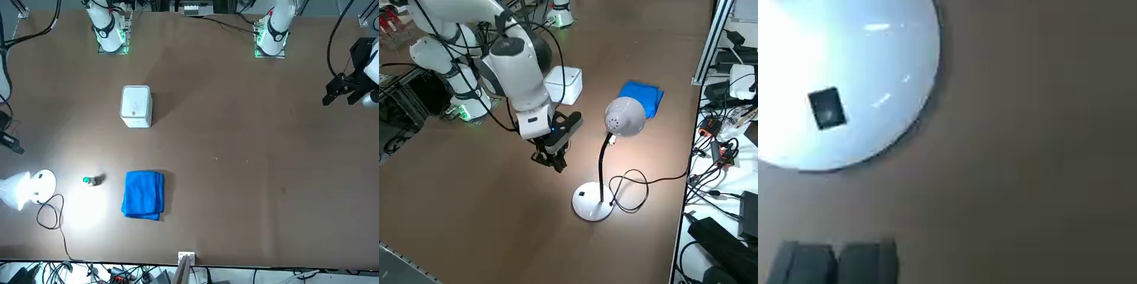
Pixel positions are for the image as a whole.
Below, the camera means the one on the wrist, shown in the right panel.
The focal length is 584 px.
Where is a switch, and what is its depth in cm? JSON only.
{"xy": [827, 108], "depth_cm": 30.7}
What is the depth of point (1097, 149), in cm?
32.8
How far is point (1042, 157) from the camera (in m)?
0.328
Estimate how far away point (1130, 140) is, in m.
0.328
